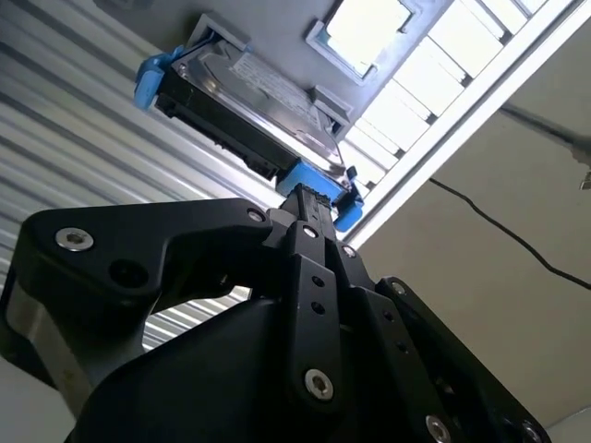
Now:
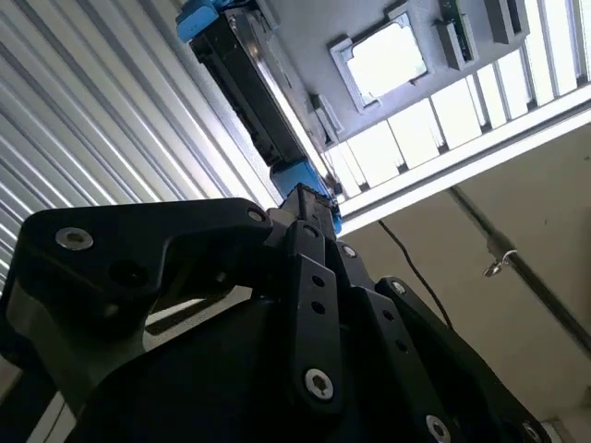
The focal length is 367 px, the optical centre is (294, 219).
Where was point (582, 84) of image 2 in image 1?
out of view
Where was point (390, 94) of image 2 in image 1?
[383, 53]
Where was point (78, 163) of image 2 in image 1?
hidden
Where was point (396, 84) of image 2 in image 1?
[386, 40]
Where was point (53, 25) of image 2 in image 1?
[76, 131]
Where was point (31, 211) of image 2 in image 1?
hidden
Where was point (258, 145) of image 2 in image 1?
[252, 166]
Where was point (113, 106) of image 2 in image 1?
[146, 176]
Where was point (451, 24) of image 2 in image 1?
out of view
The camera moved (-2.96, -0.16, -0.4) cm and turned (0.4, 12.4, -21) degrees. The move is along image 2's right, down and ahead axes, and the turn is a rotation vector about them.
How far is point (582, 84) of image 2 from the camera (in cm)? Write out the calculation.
In image 1: out of view, so can't triangulate
Depth ≈ 30.7 cm
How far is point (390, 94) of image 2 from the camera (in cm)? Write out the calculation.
In image 1: (383, 53)
Lens distortion: small
Corrected for the turn = (383, 53) rotated by (-0.4, -12.4, 21) degrees = (354, 90)
Disparity in x = 354 − 390 = -36 px
Pixels from centre = 354 − 294 = 60 px
Depth = (focal length × move right − pixels from centre × move ahead) / disparity = (367 × (-2.96) − 60 × (-0.4)) / (-36) = (-1086.32 − (-24)) / (-36) = -1062.32 / (-36) = 29.5 cm
